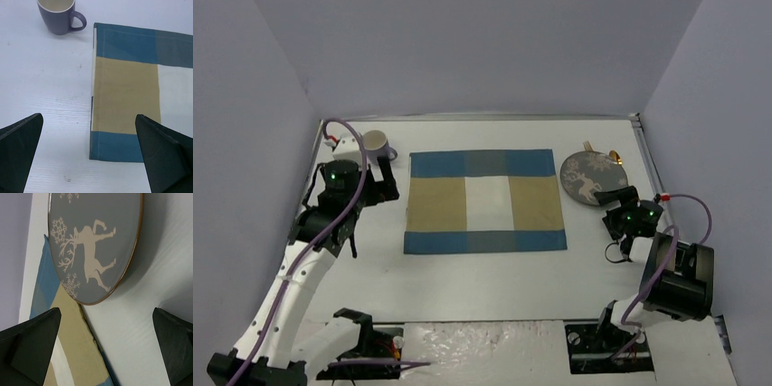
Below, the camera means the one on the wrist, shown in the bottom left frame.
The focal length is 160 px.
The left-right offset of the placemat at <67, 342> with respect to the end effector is 7.9 cm to the left.
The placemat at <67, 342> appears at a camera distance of 32.4 cm.
